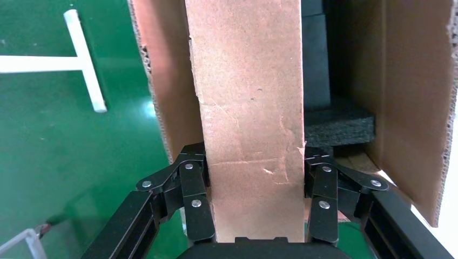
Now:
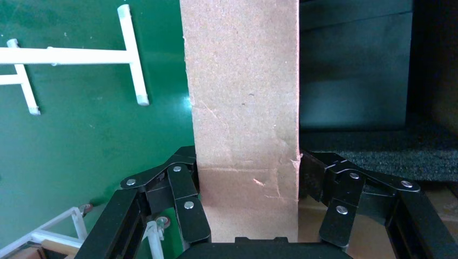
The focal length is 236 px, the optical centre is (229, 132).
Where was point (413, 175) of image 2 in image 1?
[335, 142]
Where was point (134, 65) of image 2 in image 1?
[87, 71]
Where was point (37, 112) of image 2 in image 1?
out of view
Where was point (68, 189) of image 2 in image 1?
[18, 211]
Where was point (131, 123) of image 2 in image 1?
[88, 131]
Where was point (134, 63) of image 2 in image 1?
[87, 69]
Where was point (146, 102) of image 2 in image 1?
[103, 109]
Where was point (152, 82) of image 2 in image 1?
[108, 88]
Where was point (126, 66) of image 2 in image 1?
[78, 73]
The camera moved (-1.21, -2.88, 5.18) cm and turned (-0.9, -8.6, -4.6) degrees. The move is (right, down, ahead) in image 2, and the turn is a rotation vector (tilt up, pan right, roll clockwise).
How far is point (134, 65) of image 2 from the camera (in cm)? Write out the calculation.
Match in image 1: (87, 71)
Lens distortion: small
Without the rotation = (87, 71) rotated by (0.9, 8.6, 4.6) degrees = (136, 62)
Parallax in y = 62 - 65 = -3 px, too small to triangulate
Depth ≈ 131.4 cm
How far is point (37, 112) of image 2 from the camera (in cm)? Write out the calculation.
Match in image 1: out of view, so can't triangulate
Depth ≈ 178.7 cm
